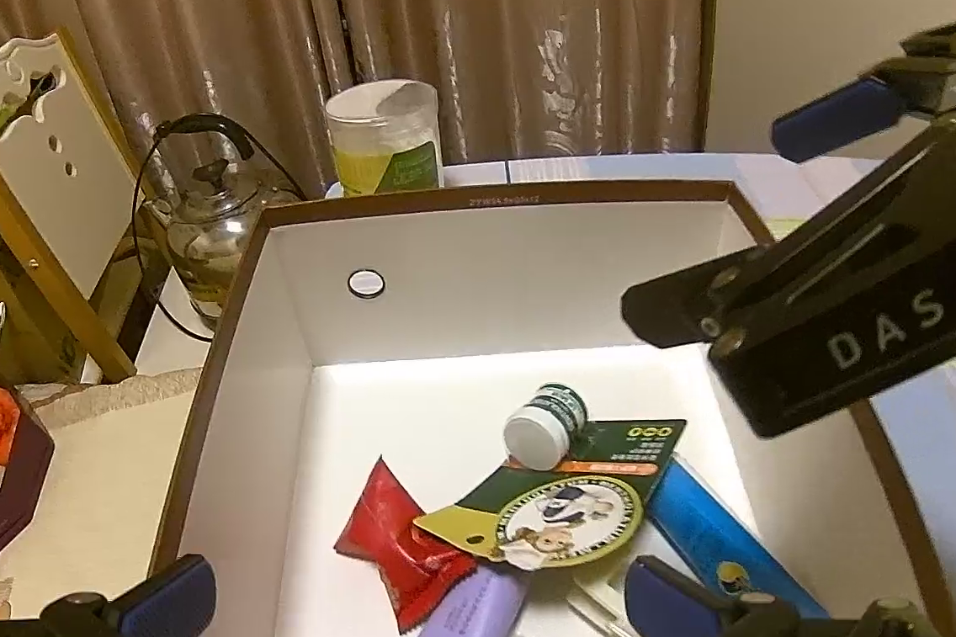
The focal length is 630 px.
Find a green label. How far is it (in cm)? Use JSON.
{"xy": [414, 169], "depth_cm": 43.5}
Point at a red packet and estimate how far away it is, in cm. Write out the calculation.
Location: (400, 538)
Endpoints: (355, 507), (442, 601)
Span in the image = √((442 − 355)² + (601 − 507)²) = 128 px
Real span ≈ 5.8 cm
Depth = focal length × real span / span in the image = 630 × 5.8 / 128 = 28.5 cm
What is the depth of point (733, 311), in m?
0.113
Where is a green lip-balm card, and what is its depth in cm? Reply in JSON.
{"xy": [568, 513], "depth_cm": 25.9}
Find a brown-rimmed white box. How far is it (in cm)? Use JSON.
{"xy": [231, 311], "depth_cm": 26.2}
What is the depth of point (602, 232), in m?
0.304
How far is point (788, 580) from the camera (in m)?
0.223
